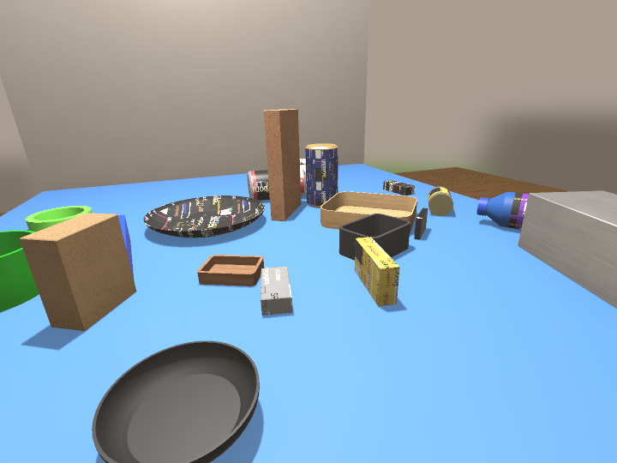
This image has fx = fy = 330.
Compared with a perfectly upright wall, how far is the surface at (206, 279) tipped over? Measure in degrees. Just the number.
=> 0
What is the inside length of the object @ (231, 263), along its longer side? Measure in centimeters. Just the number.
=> 6.3
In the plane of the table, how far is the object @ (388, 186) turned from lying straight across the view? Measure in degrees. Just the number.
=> 60
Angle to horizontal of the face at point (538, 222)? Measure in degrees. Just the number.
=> 90
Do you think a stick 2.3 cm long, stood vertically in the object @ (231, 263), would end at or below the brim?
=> no
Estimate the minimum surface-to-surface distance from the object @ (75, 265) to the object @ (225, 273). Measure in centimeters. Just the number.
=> 6.9
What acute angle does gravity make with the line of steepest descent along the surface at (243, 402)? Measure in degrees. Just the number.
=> 57
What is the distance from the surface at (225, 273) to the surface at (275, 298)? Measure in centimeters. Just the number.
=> 8.8
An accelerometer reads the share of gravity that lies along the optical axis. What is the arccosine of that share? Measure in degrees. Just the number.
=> 69
